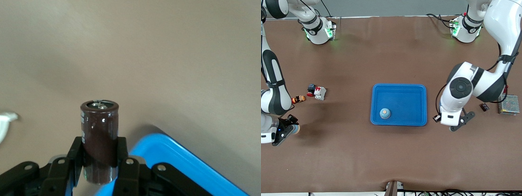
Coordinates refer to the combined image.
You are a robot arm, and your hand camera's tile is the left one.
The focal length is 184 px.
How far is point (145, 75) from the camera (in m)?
0.319
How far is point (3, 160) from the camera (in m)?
0.358
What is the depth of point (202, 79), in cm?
31.1
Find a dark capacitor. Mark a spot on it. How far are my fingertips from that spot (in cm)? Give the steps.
Where the fingertips would meet: at (100, 154), depth ≈ 16.4 cm
Dark capacitor: at (100, 141), depth ≈ 13.3 cm
Forward = object depth - fingertip depth = 13.3 - 16.4 = -3.1 cm
Right of the fingertips ≈ 0.2 cm
Down from the fingertips ≈ -2.1 cm
Distance = √(forward² + right² + down²) = √((-3.1)² + 0.2² + (-2.1)²) = 3.7 cm
